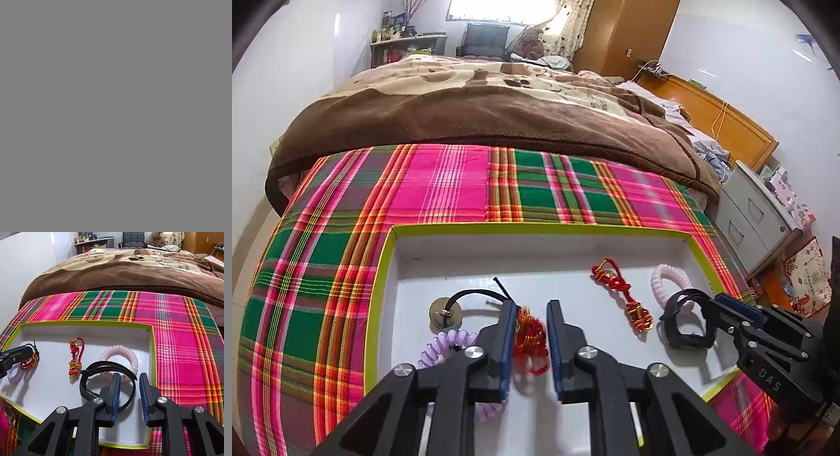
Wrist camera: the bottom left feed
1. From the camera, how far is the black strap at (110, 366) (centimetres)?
Depth: 13.8 centimetres.
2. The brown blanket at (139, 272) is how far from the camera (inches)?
It's roughly 22.4 inches from the lens.
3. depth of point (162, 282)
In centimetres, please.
It's roughly 50.3 centimetres from the lens.
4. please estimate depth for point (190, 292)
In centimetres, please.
The camera is 46.4 centimetres from point (190, 292).
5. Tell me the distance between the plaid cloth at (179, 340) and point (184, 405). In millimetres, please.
I get 107 millimetres.
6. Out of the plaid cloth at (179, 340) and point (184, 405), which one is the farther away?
Looks like the plaid cloth at (179, 340).
